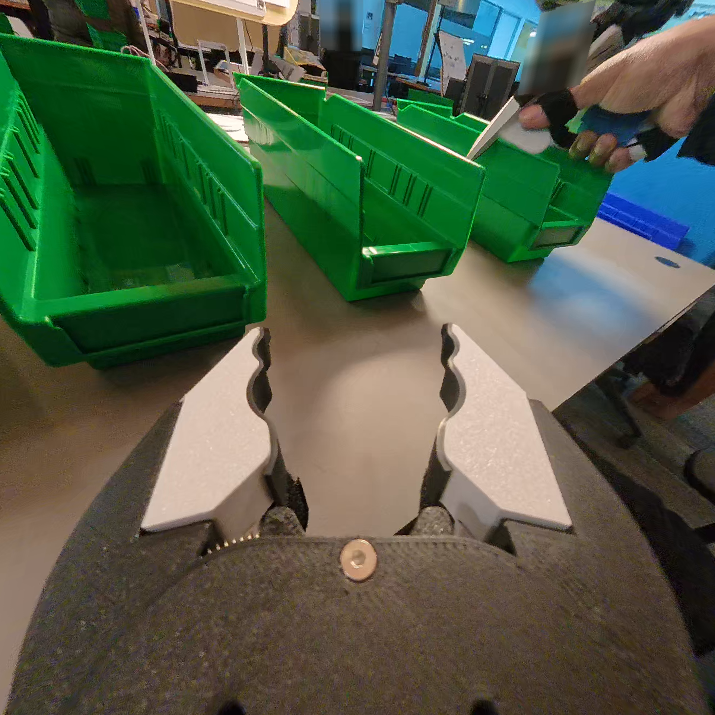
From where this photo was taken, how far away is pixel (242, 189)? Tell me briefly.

Estimated at 14.7 cm.

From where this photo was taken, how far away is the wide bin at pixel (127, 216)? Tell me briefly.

Estimated at 27.6 cm.

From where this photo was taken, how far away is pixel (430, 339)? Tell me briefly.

Estimated at 23.4 cm.

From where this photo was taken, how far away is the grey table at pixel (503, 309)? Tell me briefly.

Estimated at 28.2 cm.

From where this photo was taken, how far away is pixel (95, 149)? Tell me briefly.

Estimated at 28.8 cm.

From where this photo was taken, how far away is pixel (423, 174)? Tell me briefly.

Estimated at 25.4 cm.

